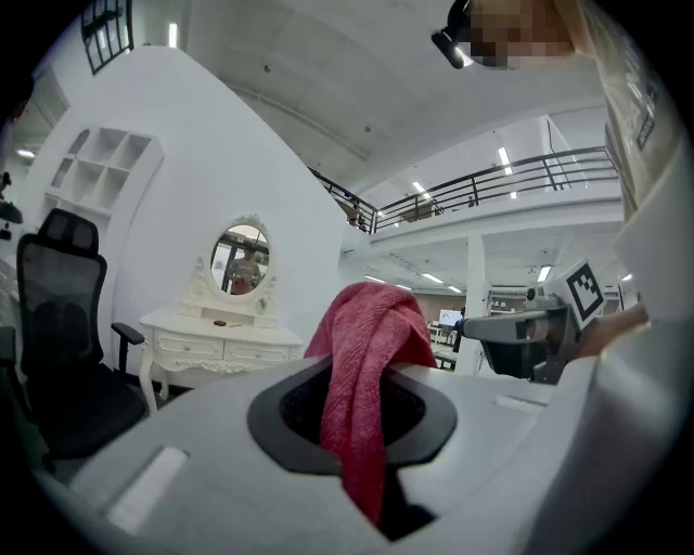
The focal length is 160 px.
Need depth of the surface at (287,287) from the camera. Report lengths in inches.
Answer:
It's about 56.8 inches away.
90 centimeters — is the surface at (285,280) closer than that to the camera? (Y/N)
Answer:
N
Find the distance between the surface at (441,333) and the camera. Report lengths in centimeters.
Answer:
I'd estimate 626.9 centimeters.
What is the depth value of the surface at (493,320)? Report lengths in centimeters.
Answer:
It's roughly 14.3 centimeters from the lens.
